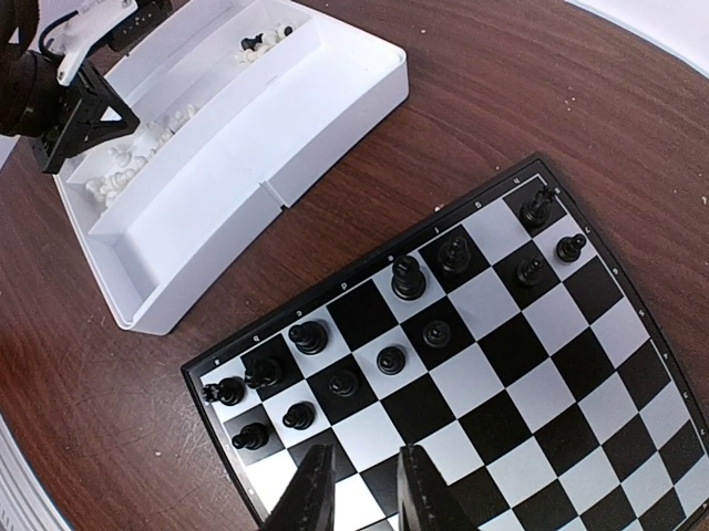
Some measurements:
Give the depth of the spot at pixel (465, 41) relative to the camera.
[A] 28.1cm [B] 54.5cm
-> A
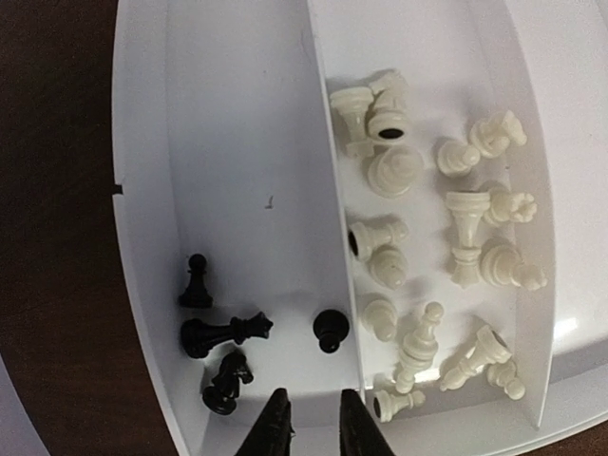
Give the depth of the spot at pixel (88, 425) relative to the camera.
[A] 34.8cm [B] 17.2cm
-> B
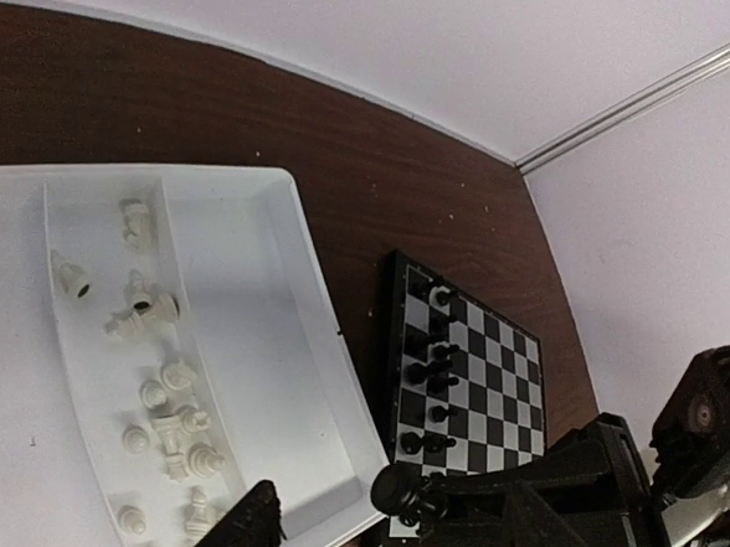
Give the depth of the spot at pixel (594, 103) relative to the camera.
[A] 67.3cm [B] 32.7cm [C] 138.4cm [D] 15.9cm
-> A
